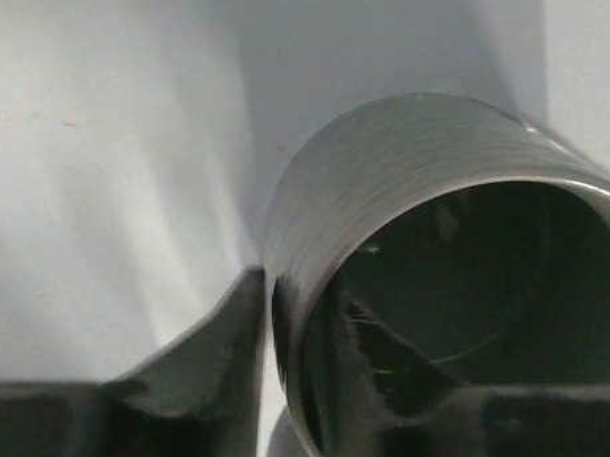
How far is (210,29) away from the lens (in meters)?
0.183

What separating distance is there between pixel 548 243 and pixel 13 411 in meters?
0.183

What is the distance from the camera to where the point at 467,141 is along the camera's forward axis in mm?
136

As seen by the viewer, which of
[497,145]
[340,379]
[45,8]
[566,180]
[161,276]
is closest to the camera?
[340,379]

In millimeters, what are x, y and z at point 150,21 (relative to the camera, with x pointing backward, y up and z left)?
(-182, 67, 50)

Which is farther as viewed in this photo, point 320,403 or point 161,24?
point 161,24

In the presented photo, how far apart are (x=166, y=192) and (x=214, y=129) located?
0.093 ft

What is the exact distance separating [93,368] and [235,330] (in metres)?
0.142

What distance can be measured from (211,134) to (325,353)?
10.1 centimetres

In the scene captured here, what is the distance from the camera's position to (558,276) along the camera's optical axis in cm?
18.1

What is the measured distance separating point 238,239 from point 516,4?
122 mm

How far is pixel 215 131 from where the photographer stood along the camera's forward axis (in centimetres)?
19.3

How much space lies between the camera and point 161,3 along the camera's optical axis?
18.0 cm

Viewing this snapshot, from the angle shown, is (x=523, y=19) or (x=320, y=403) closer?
(x=320, y=403)

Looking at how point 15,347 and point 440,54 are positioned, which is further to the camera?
point 15,347

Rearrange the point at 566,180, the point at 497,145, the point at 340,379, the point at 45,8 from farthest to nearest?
the point at 45,8 > the point at 497,145 > the point at 566,180 > the point at 340,379

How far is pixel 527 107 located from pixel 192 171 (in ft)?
0.382

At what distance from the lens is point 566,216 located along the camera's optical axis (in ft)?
0.578

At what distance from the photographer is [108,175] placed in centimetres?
19.7

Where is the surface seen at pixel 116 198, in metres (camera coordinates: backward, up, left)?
(-0.200, 0.011, 0.066)

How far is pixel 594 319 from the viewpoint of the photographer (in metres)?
0.159

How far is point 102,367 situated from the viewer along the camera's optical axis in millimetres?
221

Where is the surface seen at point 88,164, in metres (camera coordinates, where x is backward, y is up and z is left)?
(-0.196, 0.022, 0.075)
